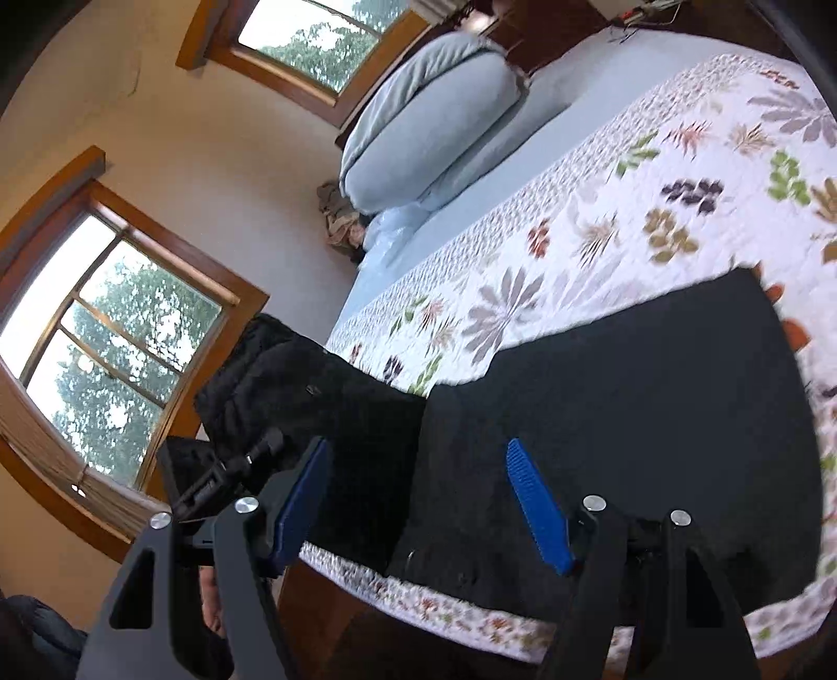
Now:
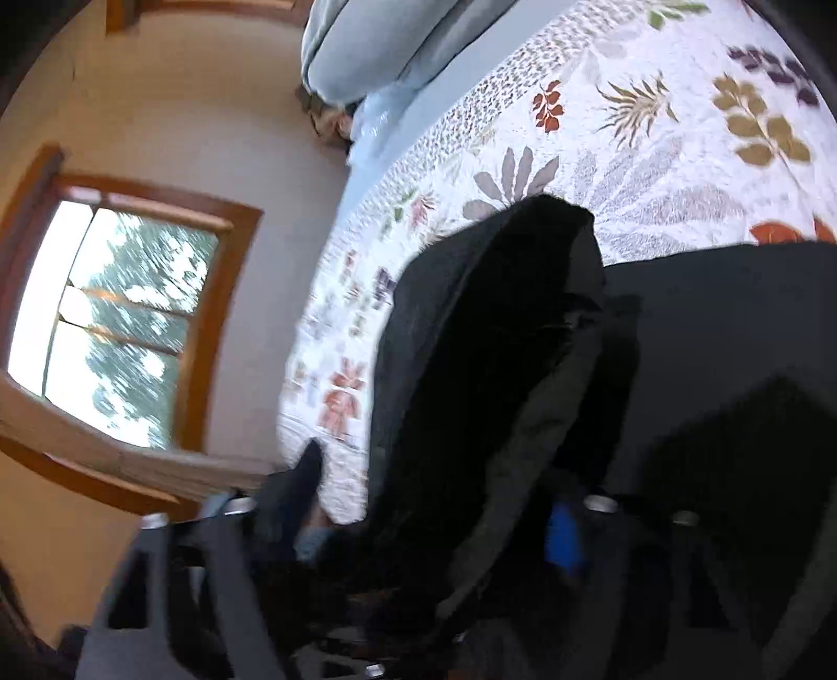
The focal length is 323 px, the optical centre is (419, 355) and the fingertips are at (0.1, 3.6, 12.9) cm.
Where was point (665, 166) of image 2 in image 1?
[609, 273]
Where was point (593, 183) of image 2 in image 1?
[565, 290]
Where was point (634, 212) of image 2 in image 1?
[590, 303]
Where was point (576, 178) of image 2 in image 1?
[554, 288]
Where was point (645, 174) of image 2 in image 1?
[597, 280]
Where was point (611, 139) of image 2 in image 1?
[579, 261]
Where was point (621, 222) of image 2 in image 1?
[579, 311]
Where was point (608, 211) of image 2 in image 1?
[573, 306]
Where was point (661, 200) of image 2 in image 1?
[606, 293]
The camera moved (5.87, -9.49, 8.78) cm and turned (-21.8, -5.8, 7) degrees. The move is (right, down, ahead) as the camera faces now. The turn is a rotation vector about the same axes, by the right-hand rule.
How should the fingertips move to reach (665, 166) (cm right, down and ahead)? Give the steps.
Match in image 1: (609, 273)
Lens distortion: too large to triangulate
Estimated depth ≈ 13.6 cm
Right of the camera ≈ 16.1 cm
Down from the camera ≈ -12.4 cm
From the fingertips = (right, down, depth) - fingertips = (16.1, -12.4, 13.6) - (0.1, 3.6, 12.9) = (16.0, -16.0, 0.7) cm
Between the fingers? no
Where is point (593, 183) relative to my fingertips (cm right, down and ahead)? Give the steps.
Match in image 1: (565, 290)
Lens distortion: too large to triangulate
Estimated depth ≈ 20.0 cm
Right of the camera ≈ 13.7 cm
Down from the camera ≈ -13.6 cm
From the fingertips = (right, down, depth) - fingertips = (13.7, -13.6, 20.0) - (0.1, 3.6, 12.9) = (13.6, -17.2, 7.1) cm
Between the fingers? no
